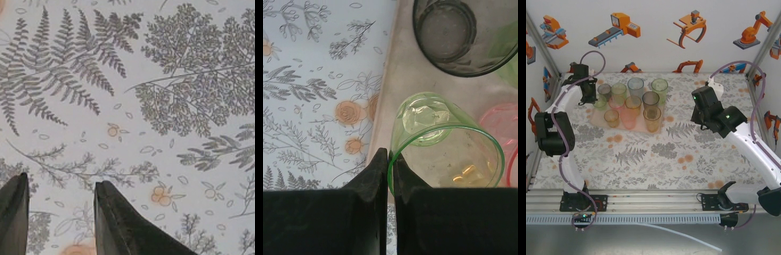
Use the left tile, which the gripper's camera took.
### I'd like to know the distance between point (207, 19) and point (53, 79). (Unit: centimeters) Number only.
13.5

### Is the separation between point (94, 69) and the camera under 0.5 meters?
yep

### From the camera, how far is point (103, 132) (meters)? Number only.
0.378

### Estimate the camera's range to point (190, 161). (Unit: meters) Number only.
0.378

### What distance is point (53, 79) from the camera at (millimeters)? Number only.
377

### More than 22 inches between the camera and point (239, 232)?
nope

